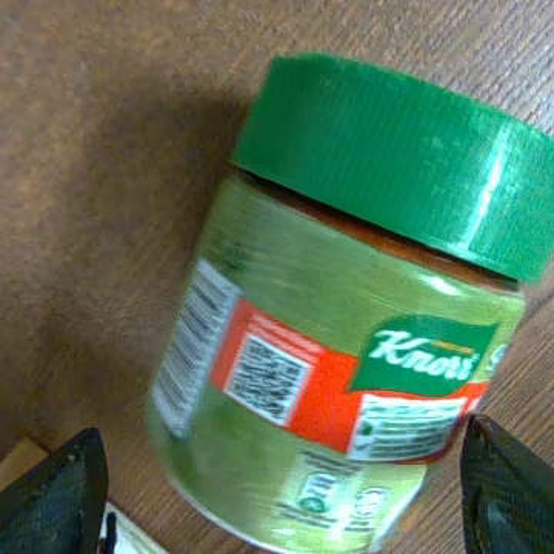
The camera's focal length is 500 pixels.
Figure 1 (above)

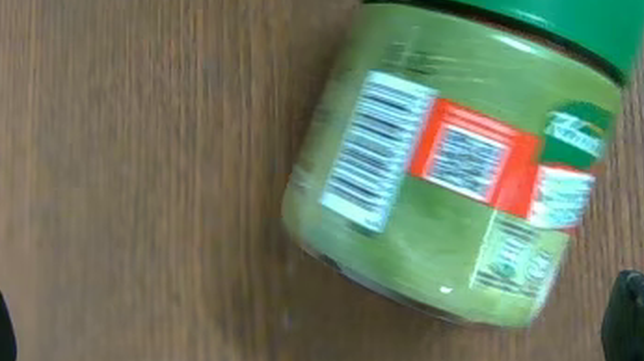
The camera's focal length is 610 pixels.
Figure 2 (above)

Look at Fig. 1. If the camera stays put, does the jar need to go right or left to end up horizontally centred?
Left.
